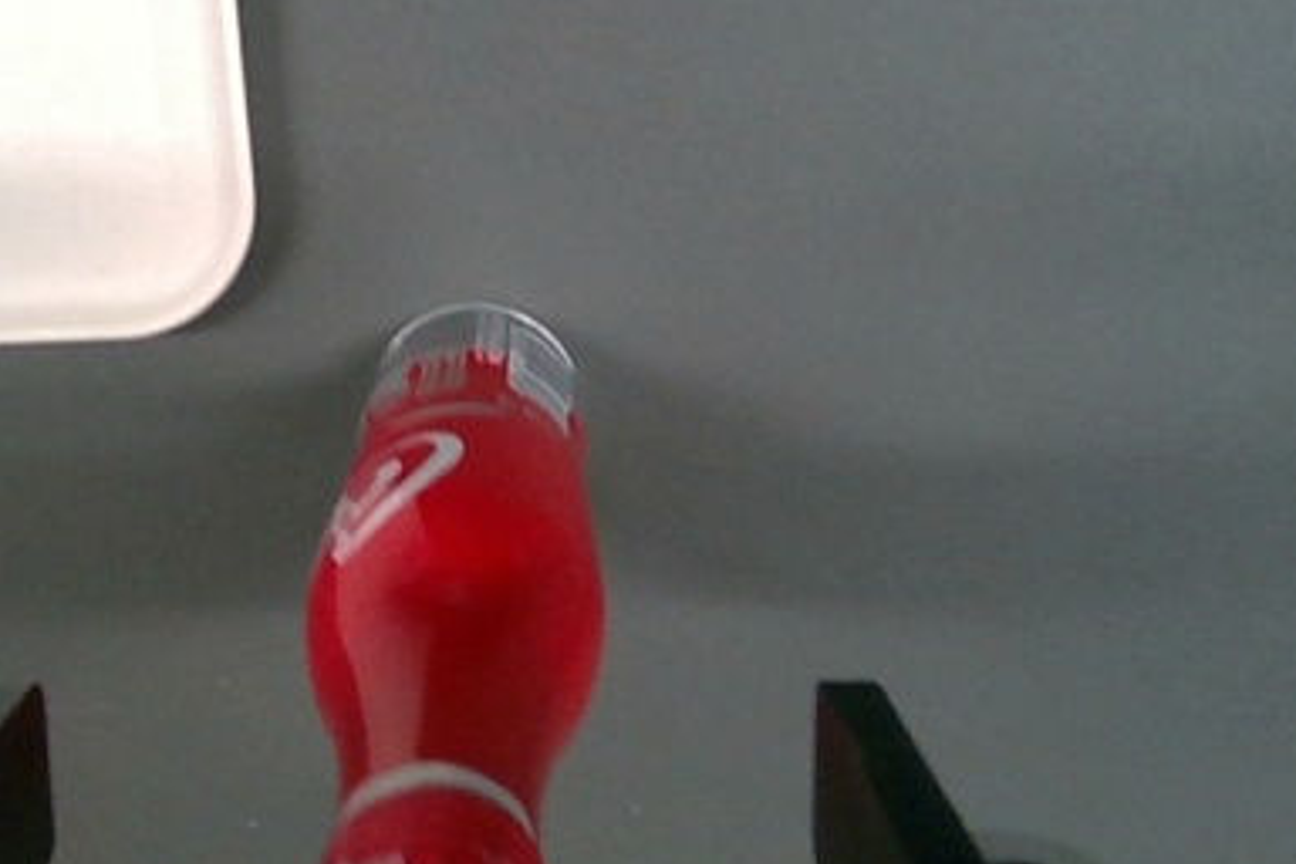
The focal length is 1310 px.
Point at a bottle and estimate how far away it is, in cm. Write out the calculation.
Pixel: (457, 588)
Edges: (315, 683), (592, 683)
Span in the image = 592 − 315 = 277 px
Actual span ≈ 4.2 cm
Depth = focal length × actual span ÷ span in the image = 1310 × 4.2 ÷ 277 = 19.9 cm
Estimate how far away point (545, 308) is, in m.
0.318
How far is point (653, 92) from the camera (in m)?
0.306
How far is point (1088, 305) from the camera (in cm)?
32.0
